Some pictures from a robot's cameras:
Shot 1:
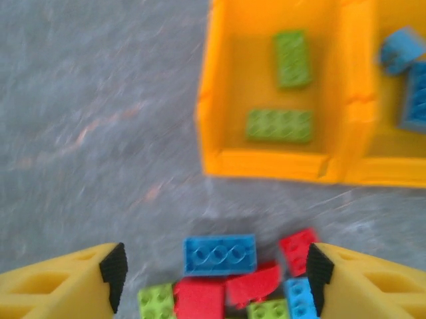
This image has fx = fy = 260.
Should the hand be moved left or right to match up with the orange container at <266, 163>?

right

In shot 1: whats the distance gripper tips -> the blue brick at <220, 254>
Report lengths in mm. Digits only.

148

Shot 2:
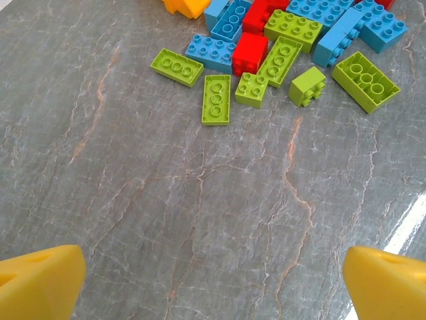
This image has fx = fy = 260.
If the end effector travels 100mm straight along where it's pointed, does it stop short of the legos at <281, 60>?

Yep

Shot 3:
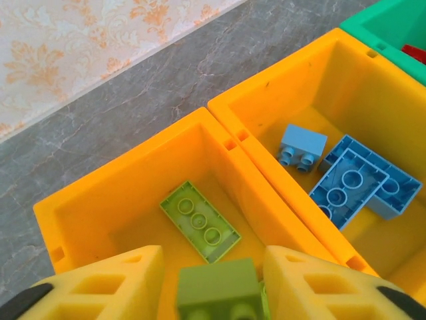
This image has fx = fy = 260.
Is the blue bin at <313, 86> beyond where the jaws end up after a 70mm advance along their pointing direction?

Yep

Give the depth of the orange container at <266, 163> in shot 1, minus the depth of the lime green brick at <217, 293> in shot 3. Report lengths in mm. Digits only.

137

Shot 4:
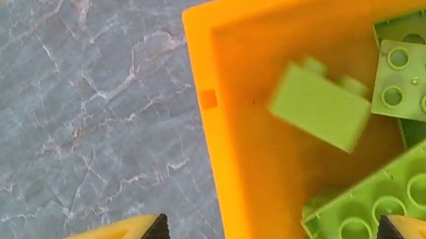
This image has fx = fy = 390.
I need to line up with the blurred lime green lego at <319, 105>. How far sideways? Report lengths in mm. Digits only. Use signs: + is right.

17

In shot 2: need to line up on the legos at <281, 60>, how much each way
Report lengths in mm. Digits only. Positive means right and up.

82, 43

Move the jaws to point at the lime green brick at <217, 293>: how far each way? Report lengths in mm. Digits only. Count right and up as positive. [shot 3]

2, -8

